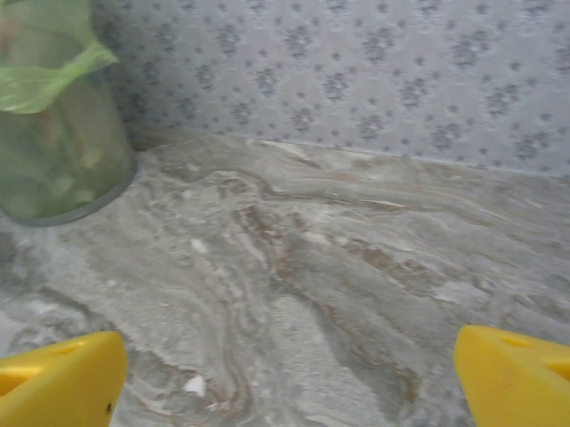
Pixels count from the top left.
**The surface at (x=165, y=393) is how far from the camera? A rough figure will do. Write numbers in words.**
Thirty-three centimetres.

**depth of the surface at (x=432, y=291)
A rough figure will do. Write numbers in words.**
Thirty-eight centimetres.

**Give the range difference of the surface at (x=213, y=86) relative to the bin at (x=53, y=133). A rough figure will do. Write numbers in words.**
Eighteen centimetres.

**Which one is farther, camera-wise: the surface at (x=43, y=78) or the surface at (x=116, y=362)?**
The surface at (x=43, y=78).

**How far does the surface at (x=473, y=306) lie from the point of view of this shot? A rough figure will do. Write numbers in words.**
Thirty-seven centimetres.

